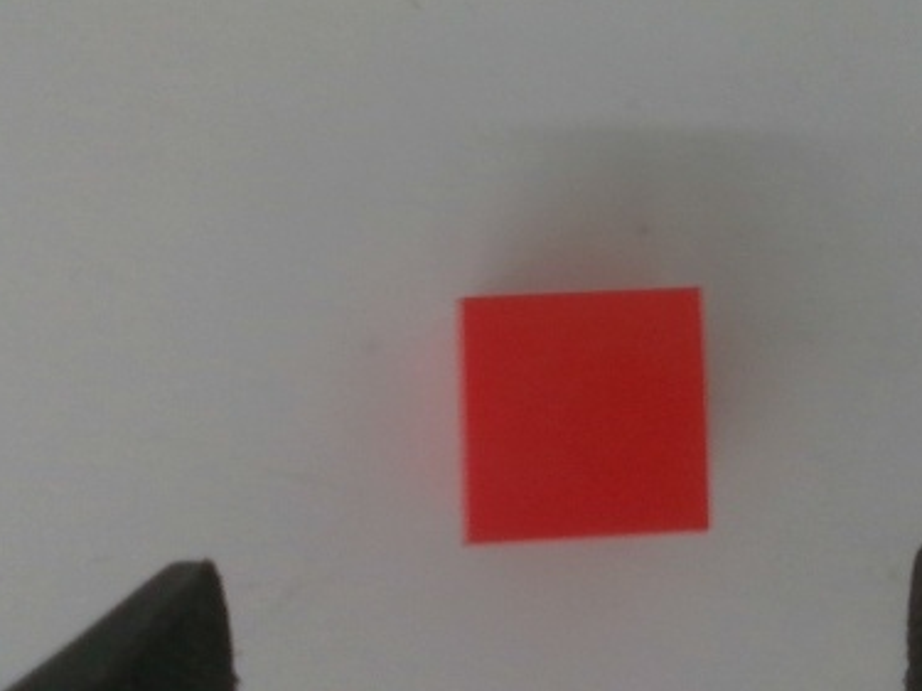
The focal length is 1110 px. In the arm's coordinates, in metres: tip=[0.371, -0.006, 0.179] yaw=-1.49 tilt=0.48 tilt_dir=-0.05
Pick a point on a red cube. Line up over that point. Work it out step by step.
Red cube: pixel (586, 414)
Where the gripper would land: (540, 544)
Gap right in the image ≈ 0.010 m
Gap up in the image ≈ 0.025 m
Image right, in the arm's axes = (cos(yaw), sin(yaw)) = (cos(-1.49), sin(-1.49)) = (0.081, -0.997)
Image up, in the arm's axes = (-sin(yaw), cos(yaw)) = (0.997, 0.081)
Move = gap right × image right + gap up × image up = 0.010 × (0.081, -0.997) + 0.025 × (0.997, 0.081) = (0.026, -0.008) m
New position = tip + move = (0.371, -0.006) + (0.026, -0.008) = (0.397, -0.014) m
Distance to move = √(0.026² + (-0.008)²) = 0.027 m
Lined up to begin with (within 0.02 m)? 0.027 ≥ 0.02, so no
